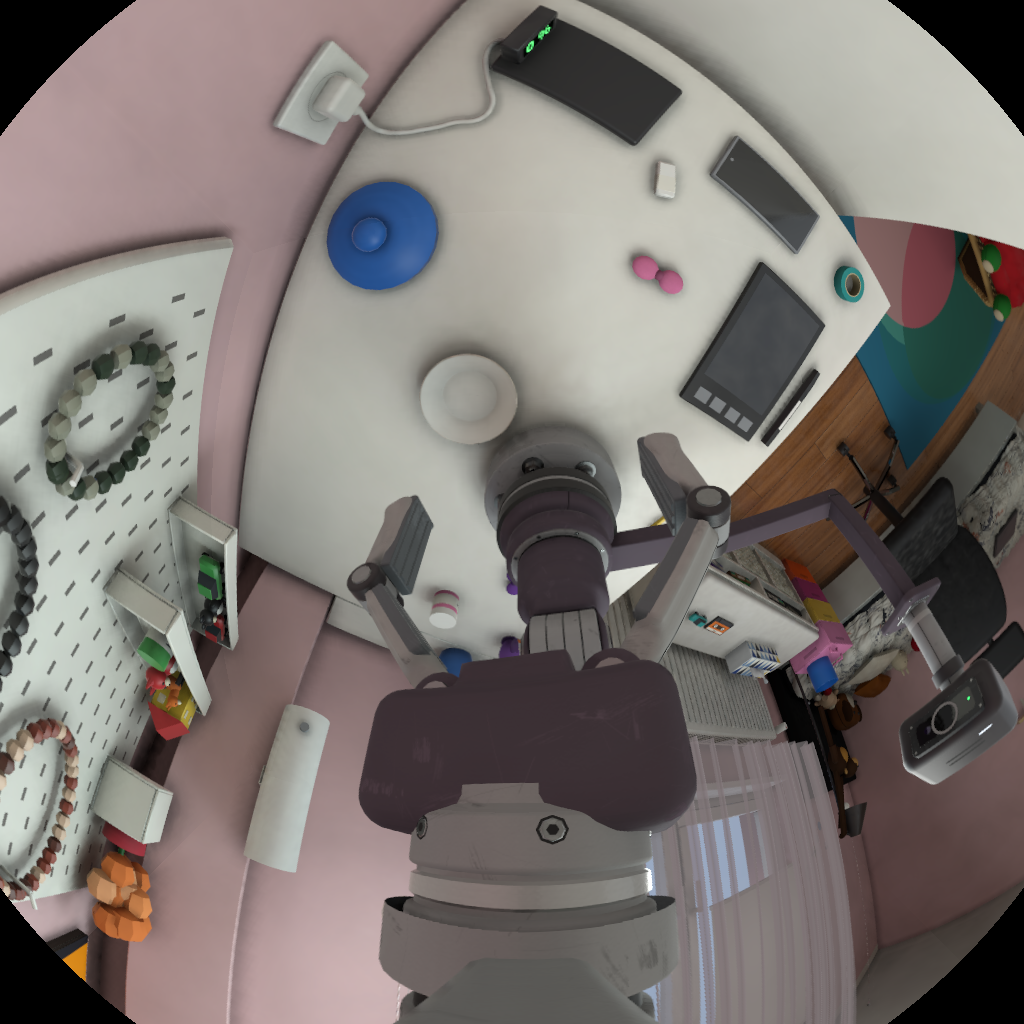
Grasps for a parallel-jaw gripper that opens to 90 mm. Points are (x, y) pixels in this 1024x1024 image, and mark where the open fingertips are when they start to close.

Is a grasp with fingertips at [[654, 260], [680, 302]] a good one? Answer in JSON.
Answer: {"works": false, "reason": "finger_hits_object"}

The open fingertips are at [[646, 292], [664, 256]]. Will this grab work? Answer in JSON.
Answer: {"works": true}

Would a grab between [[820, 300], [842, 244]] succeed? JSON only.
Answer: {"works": false, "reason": "slips"}

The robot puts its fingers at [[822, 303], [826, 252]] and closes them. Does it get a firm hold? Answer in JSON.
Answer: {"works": false, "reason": "misses"}

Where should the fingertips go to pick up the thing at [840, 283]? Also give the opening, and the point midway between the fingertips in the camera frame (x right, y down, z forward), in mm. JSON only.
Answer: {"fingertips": [[844, 307], [847, 258]], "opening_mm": 68, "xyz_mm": [426, -291, 290]}

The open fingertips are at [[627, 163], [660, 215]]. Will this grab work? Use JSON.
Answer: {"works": false, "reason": "slips"}

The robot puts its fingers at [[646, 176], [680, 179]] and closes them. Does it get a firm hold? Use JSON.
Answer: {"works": true}

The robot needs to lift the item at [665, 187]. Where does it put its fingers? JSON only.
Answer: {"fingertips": [[643, 177], [681, 185]]}

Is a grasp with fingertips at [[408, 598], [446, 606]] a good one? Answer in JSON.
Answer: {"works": false, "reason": "finger_hits_object"}

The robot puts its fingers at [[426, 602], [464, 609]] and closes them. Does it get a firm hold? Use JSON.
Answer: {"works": true}

